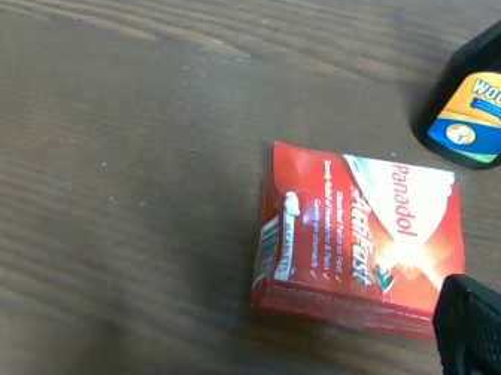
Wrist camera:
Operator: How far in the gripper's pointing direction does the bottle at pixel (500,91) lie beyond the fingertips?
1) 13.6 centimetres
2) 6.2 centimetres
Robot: 1
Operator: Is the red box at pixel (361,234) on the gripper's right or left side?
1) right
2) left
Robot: 1
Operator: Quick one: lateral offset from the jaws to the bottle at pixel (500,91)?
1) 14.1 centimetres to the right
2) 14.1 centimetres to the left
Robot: 1
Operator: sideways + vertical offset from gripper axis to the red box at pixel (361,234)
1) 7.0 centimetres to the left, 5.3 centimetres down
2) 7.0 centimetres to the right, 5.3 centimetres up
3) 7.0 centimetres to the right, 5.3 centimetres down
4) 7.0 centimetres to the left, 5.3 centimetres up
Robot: 3
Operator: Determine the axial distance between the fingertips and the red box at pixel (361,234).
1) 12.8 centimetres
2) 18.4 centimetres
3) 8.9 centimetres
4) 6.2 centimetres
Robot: 3
